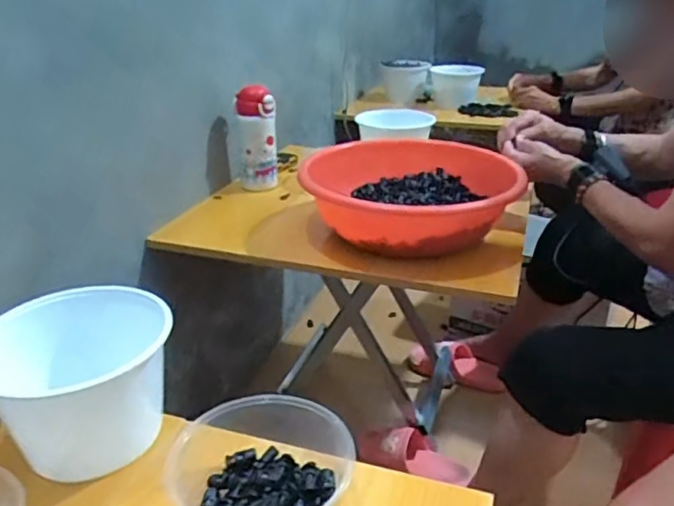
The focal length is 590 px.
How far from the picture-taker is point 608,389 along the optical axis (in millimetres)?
839

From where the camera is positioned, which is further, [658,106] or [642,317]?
[658,106]

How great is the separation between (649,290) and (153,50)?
0.978m

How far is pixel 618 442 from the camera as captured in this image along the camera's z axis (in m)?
1.194

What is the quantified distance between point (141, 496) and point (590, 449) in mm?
982

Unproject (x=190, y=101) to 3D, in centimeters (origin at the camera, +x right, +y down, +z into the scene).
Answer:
(-28.4, -29.3, 113.9)

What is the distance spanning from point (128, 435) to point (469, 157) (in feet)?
2.331

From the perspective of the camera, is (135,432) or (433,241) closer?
(135,432)

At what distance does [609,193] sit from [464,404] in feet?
2.123

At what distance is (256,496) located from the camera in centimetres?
47.8

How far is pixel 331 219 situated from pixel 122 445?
456mm

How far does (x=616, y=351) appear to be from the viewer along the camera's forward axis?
2.736ft

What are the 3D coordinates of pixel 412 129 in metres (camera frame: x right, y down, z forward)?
(0.149, -0.243, 1.161)

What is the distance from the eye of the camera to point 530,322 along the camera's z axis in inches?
51.94

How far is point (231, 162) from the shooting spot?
1.130 m

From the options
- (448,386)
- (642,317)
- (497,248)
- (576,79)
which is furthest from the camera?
(576,79)

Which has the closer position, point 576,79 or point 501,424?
point 501,424

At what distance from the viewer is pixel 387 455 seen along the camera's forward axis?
1152 mm

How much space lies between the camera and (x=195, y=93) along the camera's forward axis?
113.7 centimetres

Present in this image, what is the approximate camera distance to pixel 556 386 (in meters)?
0.857

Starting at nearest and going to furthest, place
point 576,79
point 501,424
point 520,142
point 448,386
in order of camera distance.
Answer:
1. point 501,424
2. point 520,142
3. point 448,386
4. point 576,79

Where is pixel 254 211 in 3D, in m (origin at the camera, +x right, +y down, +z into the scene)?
(-0.156, -0.079, 1.114)

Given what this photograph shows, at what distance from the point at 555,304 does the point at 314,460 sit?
91.0 cm
